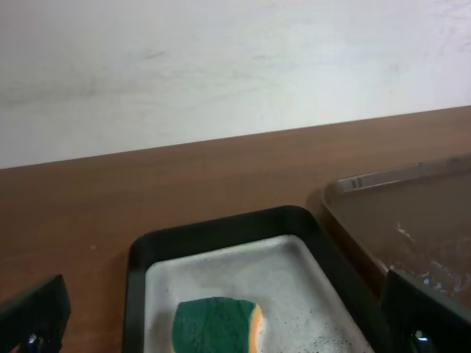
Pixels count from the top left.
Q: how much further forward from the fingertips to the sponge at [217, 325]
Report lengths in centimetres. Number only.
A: 9.1
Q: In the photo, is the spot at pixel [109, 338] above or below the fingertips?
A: below
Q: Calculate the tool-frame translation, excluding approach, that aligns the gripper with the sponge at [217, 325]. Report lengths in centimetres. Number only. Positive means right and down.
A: [-0.7, 12.8]
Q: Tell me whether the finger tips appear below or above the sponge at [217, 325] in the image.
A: above
